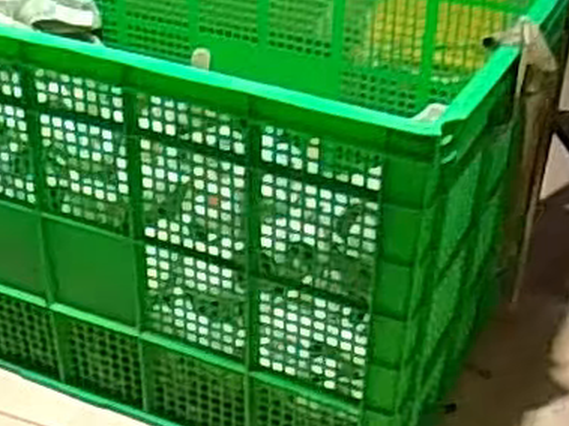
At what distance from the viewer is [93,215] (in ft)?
3.981

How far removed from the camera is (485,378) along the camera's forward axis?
1.631m

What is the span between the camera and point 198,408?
1270 millimetres

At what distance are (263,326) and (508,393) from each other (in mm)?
618

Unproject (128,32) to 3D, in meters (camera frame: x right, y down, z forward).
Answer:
(-0.309, -0.355, 1.900)

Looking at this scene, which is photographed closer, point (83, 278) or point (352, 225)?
point (352, 225)

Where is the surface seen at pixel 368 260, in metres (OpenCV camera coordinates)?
(0.091, 0.052, 1.028)

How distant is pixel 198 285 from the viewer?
3.879ft

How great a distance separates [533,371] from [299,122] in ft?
2.562

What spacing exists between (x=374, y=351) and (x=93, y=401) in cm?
48.0

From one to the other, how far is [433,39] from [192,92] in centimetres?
73.1

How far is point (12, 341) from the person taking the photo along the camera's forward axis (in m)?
1.381

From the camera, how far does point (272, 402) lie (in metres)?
1.212

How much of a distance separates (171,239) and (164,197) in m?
0.056

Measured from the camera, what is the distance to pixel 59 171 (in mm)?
1204

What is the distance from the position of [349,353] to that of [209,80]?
35.4 centimetres

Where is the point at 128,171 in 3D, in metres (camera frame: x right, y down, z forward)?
(-0.188, -0.049, 1.144)

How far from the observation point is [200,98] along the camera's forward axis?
1.055m

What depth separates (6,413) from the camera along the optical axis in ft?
4.354
